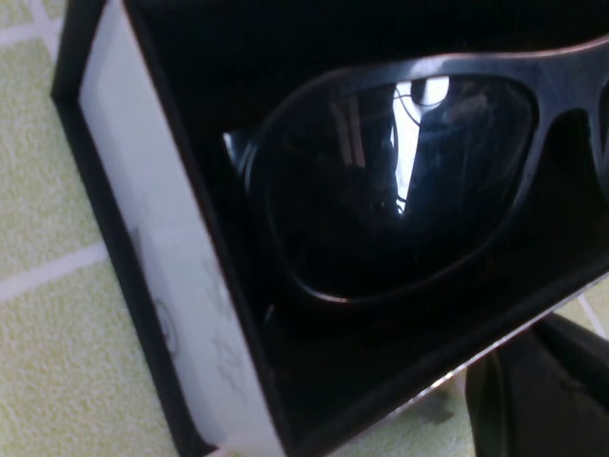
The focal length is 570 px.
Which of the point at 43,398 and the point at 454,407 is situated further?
the point at 454,407

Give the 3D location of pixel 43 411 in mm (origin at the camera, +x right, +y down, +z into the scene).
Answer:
(-42, 28, 94)

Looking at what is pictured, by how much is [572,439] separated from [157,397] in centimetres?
6.7

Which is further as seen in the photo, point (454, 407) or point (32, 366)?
point (454, 407)

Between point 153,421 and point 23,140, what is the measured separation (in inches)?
2.14

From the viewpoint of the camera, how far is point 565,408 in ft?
0.26

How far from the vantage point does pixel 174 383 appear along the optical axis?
0.10 m

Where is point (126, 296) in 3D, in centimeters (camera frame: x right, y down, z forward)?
(-3.1, 1.1, 10.3)

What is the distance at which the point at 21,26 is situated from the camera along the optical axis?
4.15 inches

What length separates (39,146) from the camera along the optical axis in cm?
10.3

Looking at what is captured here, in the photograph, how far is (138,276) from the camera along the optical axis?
10.2cm

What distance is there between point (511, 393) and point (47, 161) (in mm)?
86

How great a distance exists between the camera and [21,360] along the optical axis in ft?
0.31

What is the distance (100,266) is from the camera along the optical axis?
0.10 meters

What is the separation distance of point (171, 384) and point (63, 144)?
48 mm

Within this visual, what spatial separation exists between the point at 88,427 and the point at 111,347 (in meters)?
0.01

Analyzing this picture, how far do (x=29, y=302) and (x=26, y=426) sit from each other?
2.0 centimetres

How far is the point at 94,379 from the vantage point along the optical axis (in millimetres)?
98

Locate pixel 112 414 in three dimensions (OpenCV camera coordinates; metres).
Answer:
(-0.032, 0.030, 0.099)

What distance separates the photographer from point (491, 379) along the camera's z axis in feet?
0.32
